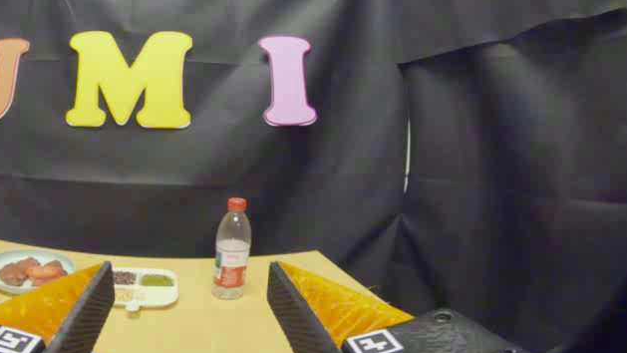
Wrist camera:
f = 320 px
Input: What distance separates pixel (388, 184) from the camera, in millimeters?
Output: 1094 mm
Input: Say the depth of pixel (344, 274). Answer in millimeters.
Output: 719 mm
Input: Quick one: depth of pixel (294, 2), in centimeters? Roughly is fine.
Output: 92 cm
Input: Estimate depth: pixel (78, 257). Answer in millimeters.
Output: 596 mm
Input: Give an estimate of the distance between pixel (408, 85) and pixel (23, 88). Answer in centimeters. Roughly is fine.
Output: 123 cm
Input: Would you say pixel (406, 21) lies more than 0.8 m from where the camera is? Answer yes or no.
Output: Yes
